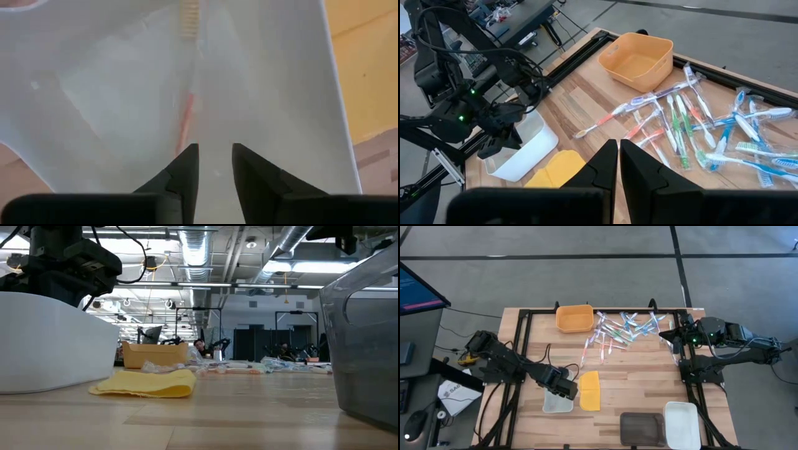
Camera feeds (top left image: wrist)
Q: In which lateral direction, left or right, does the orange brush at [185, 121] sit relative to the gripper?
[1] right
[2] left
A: 2
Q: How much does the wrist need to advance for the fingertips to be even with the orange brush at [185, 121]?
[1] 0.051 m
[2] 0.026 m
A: 1
